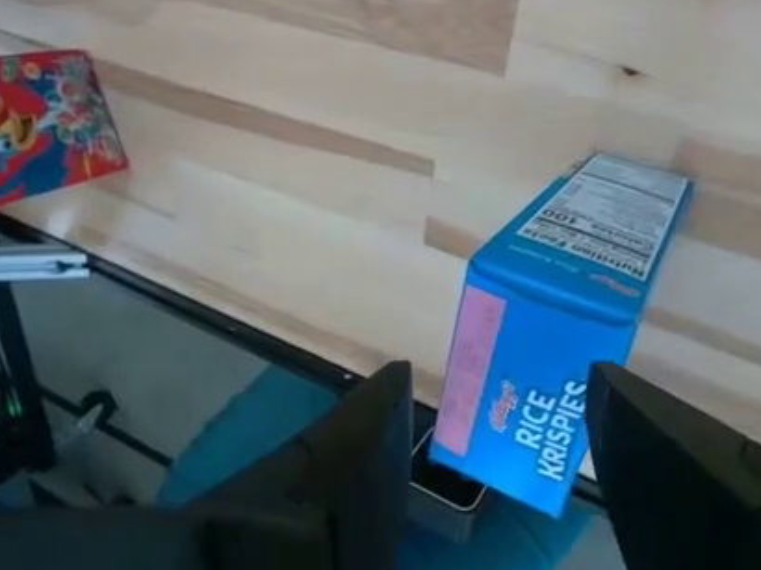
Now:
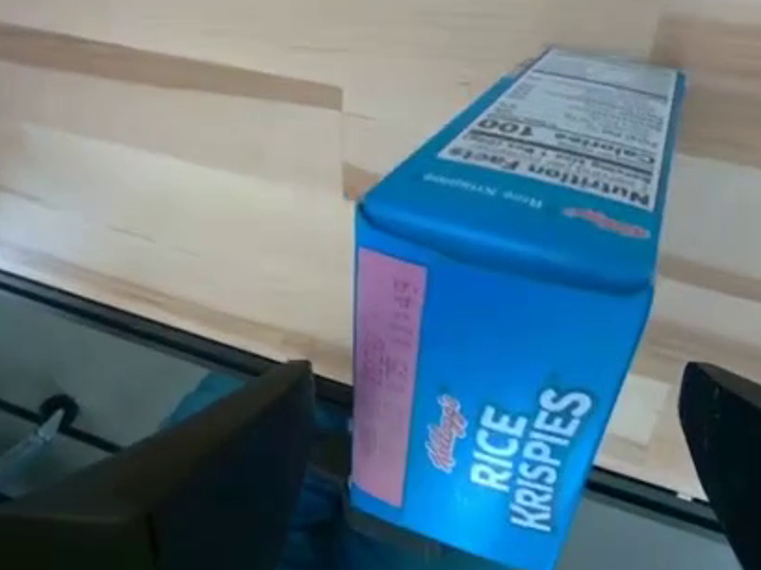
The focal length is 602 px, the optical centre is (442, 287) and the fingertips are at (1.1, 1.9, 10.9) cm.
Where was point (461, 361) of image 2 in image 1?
[519, 359]
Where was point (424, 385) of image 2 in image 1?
[494, 373]
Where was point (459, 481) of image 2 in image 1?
[507, 440]
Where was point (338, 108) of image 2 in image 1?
[430, 175]
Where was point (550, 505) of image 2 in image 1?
[564, 461]
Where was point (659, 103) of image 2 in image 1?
[667, 205]
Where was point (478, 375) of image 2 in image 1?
[528, 369]
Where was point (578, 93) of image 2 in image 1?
[610, 194]
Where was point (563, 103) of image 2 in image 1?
[599, 201]
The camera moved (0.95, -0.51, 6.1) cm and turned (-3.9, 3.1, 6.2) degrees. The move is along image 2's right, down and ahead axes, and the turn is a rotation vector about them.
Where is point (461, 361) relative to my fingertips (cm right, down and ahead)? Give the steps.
Match in image 1: (519, 359)
Lens distortion: small
Corrected for the turn = (519, 359) rotated by (3.9, -3.1, -6.2) degrees = (491, 311)
Shift in y = 311 − 361 = -50 px
Pixels from centre = 311 − 287 = 24 px
Depth = (focal length × move down − pixels from centre × move ahead) / shift = (602 × (-0.51) − 24 × 6.1) / (-50) = (-307.02 − 146.4) / (-50) = -453.42 / (-50) = 9.1 cm
Right of the camera = (x − centre x) × depth / focal length = (461 − 442) × 9.1 / 602 = 0.3 cm
Down from the camera = (y − centre y) × depth / focal length = (361 − 287) × 9.1 / 602 = 1.1 cm
Offset = (right, down, depth) − fingertips = (0.3, 1.1, 9.1) − (1.1, 1.9, 10.9) = (-0.8, -0.8, -1.8) cm
Between the fingers? maybe
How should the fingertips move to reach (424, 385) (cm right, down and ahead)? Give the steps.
Match in image 1: (494, 373)
Lens distortion: small
Corrected for the turn = (494, 373) rotated by (3.9, -3.1, -6.2) degrees = (468, 327)
Shift in y = 327 − 385 = -58 px
Pixels from centre = 327 − 287 = 40 px
Depth = (focal length × move down − pixels from centre × move ahead) / shift = (602 × (-0.51) − 40 × 6.1) / (-58) = (-307.02 − 244) / (-58) = -551.02 / (-58) = 9.5 cm
Right of the camera = (x − centre x) × depth / focal length = (424 − 442) × 9.5 / 602 = -0.3 cm
Down from the camera = (y − centre y) × depth / focal length = (385 − 287) × 9.5 / 602 = 1.5 cm
Offset = (right, down, depth) − fingertips = (-0.3, 1.5, 9.5) − (1.1, 1.9, 10.9) = (-1.4, -0.4, -1.4) cm
Between the fingers? yes
